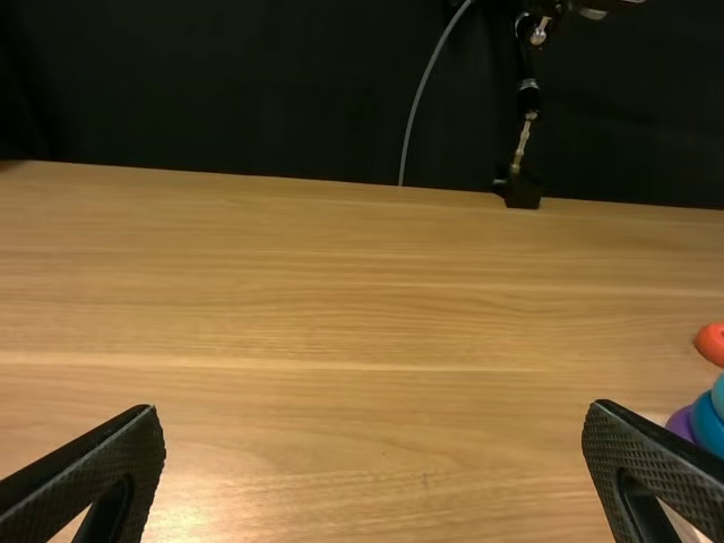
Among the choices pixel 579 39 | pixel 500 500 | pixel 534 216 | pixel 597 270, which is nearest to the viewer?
pixel 500 500

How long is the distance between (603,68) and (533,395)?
0.59 m

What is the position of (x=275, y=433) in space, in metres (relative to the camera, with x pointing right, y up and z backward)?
(-0.053, -0.097, -0.259)

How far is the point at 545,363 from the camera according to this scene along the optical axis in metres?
0.34

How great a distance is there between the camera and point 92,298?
0.34 metres

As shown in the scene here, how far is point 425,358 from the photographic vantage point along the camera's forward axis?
32.7 cm

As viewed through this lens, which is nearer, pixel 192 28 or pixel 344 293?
pixel 344 293

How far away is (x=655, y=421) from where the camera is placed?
0.953 ft

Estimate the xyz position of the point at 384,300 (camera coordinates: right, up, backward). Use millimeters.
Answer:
(16, -27, -384)

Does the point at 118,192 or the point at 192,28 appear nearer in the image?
the point at 118,192

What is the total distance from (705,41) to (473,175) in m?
0.39

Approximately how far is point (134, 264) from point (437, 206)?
35.4 centimetres

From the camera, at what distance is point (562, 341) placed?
0.36 m

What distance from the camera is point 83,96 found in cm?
60.8

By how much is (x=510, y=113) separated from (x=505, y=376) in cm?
48.0

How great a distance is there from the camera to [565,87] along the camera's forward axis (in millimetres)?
684

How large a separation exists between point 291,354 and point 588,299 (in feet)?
0.94

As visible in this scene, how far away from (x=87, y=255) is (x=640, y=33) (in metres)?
0.78

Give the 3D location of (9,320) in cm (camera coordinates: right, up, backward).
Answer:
(-25.5, -3.7, -31.4)

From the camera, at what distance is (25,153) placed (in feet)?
2.03

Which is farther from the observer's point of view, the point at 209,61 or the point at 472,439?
the point at 209,61

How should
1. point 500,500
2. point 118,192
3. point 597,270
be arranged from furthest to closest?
point 118,192
point 597,270
point 500,500

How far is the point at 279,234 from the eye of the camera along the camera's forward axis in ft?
1.52
